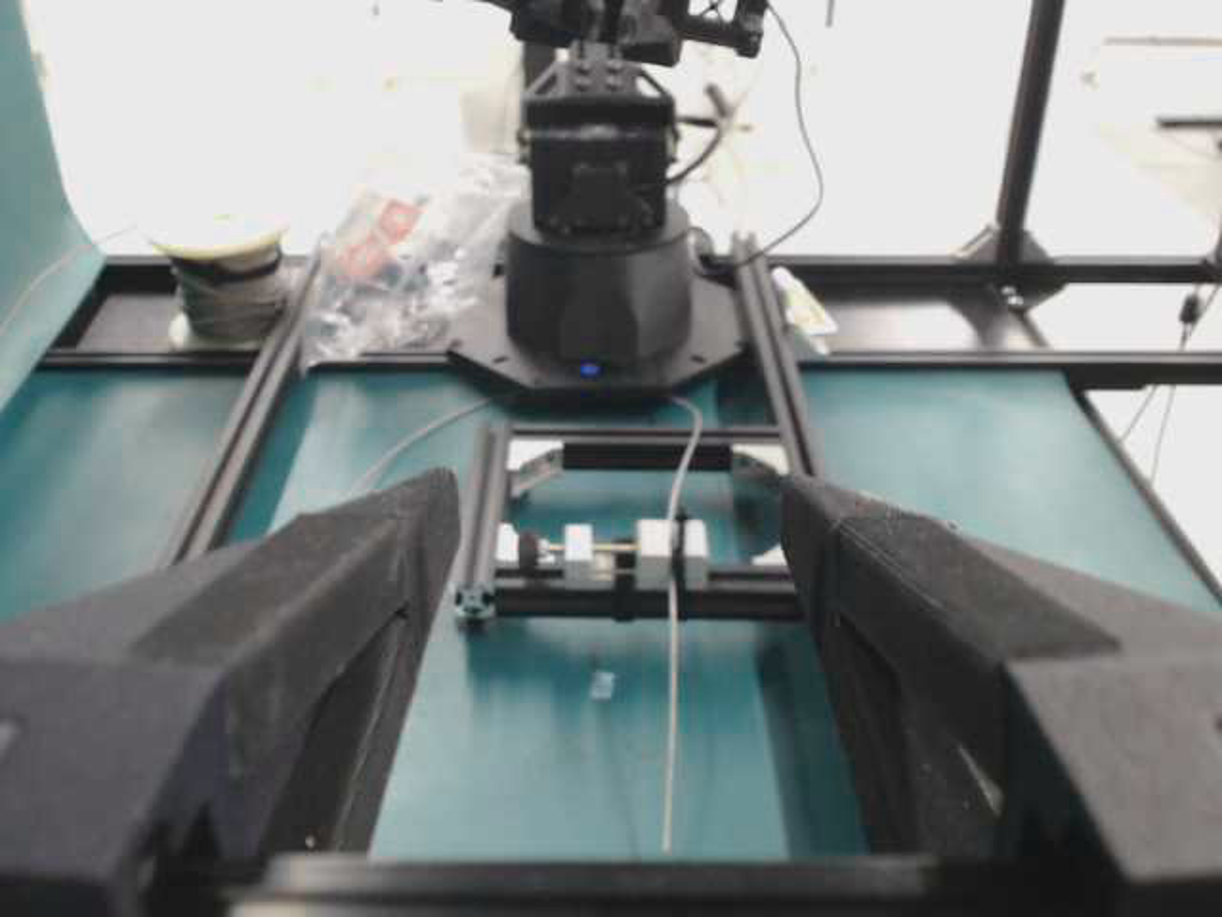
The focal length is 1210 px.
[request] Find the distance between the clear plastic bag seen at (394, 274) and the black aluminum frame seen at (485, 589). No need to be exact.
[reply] About 40cm.
